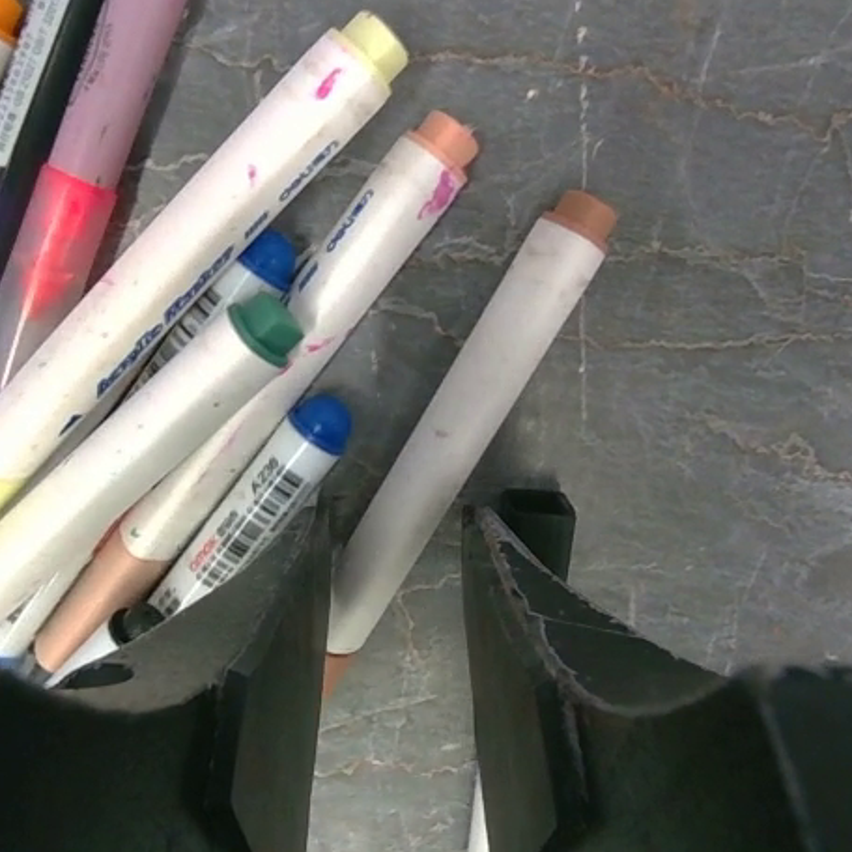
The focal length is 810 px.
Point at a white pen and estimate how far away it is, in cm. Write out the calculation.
Position in the image: (327, 98)
Edge pixels: (99, 282), (157, 337)
Size in the image = sqrt((157 - 99)^2 + (337 - 282)^2) = 80 px
True size: about 1.2 cm
Distance = focal length * true size / size in the image = 810 * 1.2 / 80 = 12.2 cm
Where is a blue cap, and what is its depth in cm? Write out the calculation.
Position in the image: (322, 419)
Edge pixels: (304, 402), (347, 444)
Size in the image = sqrt((347 - 304)^2 + (444 - 402)^2) = 60 px
True size: about 1.0 cm
Distance = focal length * true size / size in the image = 810 * 1.0 / 60 = 13.5 cm
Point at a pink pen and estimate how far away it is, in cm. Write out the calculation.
Position in the image: (113, 83)
Edge pixels: (40, 177), (114, 205)
Size in the image = sqrt((114 - 40)^2 + (205 - 177)^2) = 79 px
True size: about 1.2 cm
Distance = focal length * true size / size in the image = 810 * 1.2 / 79 = 12.3 cm
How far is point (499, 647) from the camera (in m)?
0.096
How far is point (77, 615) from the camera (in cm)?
14.6
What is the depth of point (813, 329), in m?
0.148
